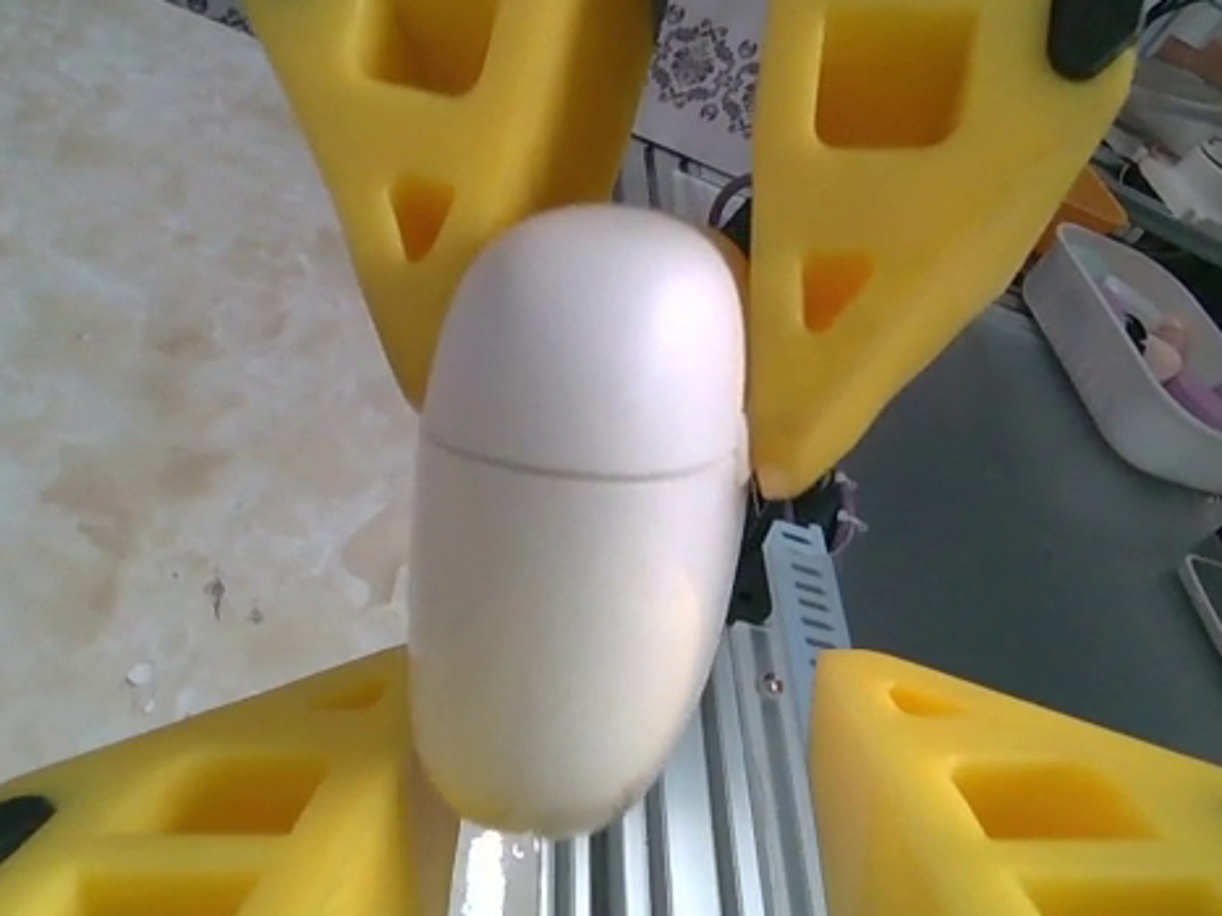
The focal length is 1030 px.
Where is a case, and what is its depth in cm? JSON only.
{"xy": [584, 524], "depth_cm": 6.4}
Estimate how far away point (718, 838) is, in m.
0.392
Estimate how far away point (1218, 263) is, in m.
1.519
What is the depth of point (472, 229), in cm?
7.7
